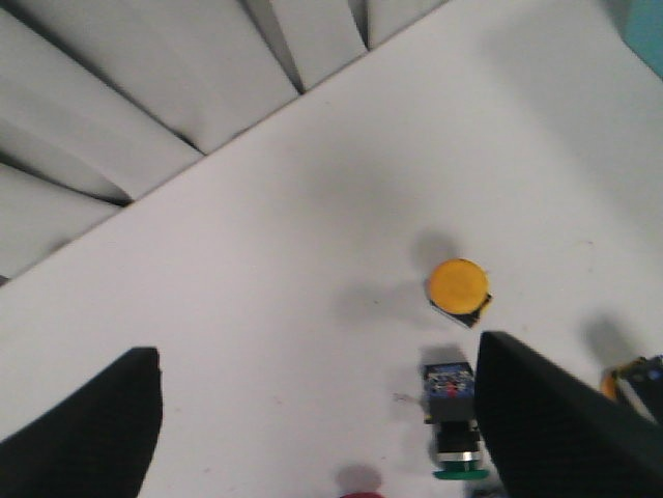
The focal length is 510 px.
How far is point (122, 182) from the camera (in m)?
0.477
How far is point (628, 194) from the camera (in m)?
0.407
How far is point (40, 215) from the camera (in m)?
0.459
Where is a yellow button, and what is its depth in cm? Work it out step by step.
Pixel: (459, 282)
Endpoints: (428, 286), (488, 286)
Apparent size = 488 - 428 = 60 px
Real size ≈ 3.9 cm
Distance from the camera = focal length × real size / apparent size = 510 × 3.9 / 60 = 33.1 cm
